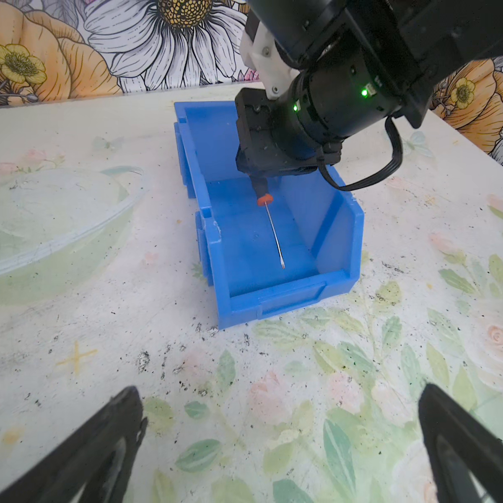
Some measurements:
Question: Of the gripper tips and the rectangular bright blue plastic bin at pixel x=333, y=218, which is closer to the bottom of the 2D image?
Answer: The gripper tips are nearer the bottom of the 2D image than the rectangular bright blue plastic bin at pixel x=333, y=218.

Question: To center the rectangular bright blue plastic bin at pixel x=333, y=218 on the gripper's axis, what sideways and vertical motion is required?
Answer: It's 2.4 inches right and 1.2 inches down.

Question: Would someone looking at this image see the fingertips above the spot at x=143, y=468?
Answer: Yes.

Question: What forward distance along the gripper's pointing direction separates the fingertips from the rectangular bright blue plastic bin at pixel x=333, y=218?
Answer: About 9.2 inches, forward only.

